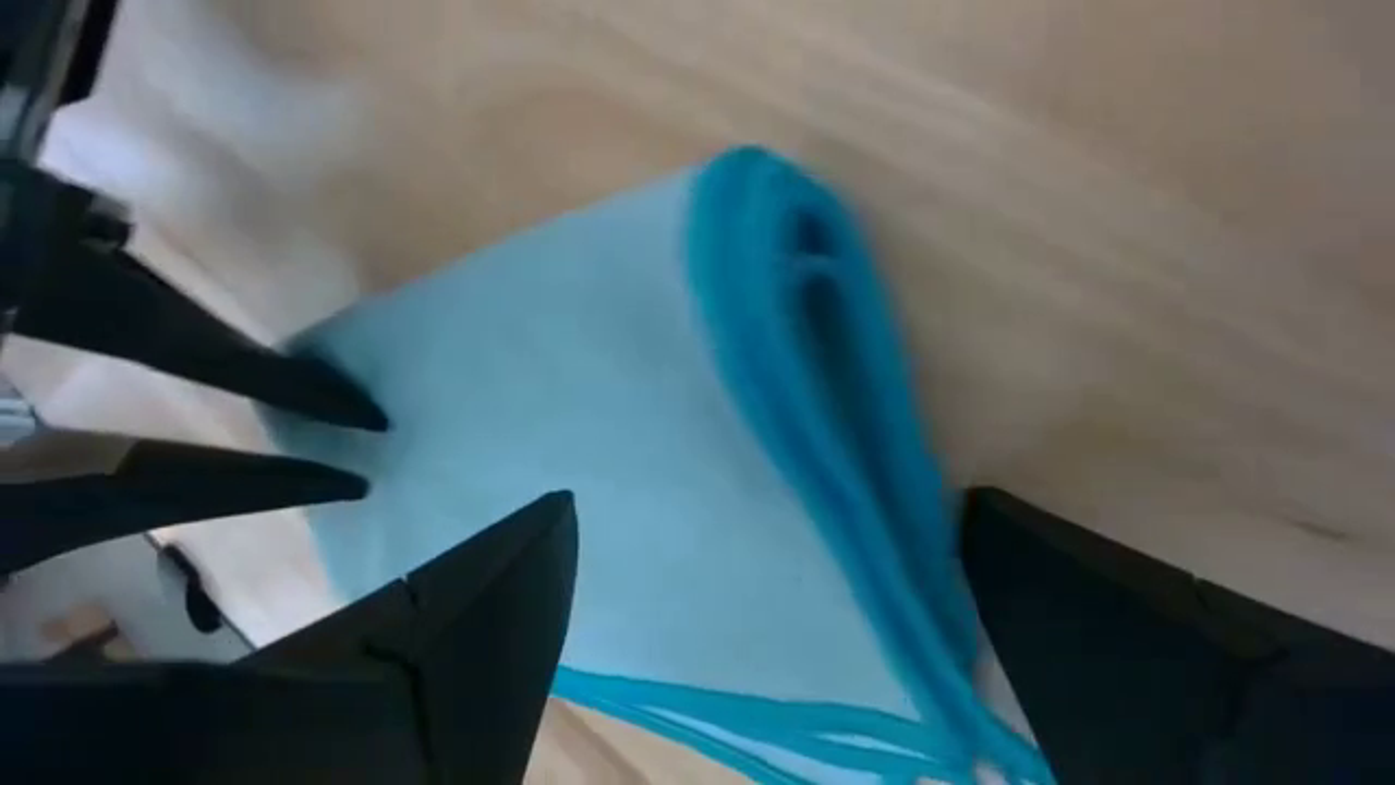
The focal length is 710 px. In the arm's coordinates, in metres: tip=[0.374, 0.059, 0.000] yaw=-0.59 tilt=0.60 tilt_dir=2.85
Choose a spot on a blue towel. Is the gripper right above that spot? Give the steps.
Blue towel: pixel (641, 360)
Spot straight below the gripper: (789, 491)
Error right in the image ≈ -0.029 m
Error up in the image ≈ 0.015 m
Image right, in the arm's axes = (cos(yaw), sin(yaw)) = (cos(-0.59), sin(-0.59)) = (0.831, -0.556)
Image up, in the arm's axes = (-sin(yaw), cos(yaw)) = (0.556, 0.831)
Move = error right × image right + error up × image up = -0.029 × (0.831, -0.556) + 0.015 × (0.556, 0.831) = (-0.016, 0.029) m
Target = tip + move = (0.374, 0.059) + (-0.016, 0.029) = (0.358, 0.088) m
Length of the move = √((-0.016)² + 0.029²) = 0.033 m
Lined up (within 0.02 m)? 0.033 ≥ 0.02, so no
